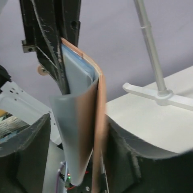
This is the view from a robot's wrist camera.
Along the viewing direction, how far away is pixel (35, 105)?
412 mm.

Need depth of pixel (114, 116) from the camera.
643 mm.

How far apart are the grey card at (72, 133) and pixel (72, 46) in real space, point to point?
92 mm.

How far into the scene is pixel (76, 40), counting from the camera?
201 mm.

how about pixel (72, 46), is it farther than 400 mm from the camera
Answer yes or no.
No.

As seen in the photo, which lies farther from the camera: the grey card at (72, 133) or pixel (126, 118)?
Pixel (126, 118).

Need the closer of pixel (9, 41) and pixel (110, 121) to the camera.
Pixel (110, 121).

